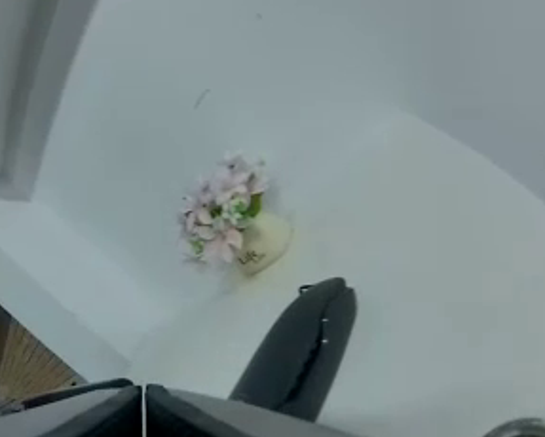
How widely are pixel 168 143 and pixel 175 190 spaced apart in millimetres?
107

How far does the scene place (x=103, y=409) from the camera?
0.070m

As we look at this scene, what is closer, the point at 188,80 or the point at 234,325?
the point at 234,325

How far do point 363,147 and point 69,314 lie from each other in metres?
0.775

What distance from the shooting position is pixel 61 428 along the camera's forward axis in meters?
0.052

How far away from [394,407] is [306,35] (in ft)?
1.624

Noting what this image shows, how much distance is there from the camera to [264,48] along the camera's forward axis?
1.532ft

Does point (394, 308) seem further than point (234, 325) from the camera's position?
No

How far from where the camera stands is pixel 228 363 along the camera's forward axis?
1.238 ft

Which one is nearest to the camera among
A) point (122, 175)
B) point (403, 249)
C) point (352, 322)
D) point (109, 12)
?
point (352, 322)

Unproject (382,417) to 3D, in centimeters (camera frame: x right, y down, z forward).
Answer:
(8.6, 13.1, 18.6)

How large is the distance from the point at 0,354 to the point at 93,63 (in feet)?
7.465

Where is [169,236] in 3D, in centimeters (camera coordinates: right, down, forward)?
(-24.1, 4.2, 66.0)

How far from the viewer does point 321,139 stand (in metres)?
0.534

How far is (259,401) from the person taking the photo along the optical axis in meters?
0.192

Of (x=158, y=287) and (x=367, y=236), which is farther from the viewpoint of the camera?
(x=158, y=287)

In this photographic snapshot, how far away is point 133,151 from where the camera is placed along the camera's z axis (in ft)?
1.849

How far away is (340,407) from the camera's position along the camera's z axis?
0.707 ft

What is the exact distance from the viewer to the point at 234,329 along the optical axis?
1.435 feet

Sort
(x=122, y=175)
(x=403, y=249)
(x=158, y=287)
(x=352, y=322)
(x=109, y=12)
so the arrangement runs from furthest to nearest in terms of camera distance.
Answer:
(x=158, y=287) > (x=122, y=175) > (x=109, y=12) > (x=403, y=249) > (x=352, y=322)

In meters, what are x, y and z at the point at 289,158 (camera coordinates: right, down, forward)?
(0.034, -0.109, 0.554)

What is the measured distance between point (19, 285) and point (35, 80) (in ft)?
1.900

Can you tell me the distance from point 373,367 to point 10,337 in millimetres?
2002
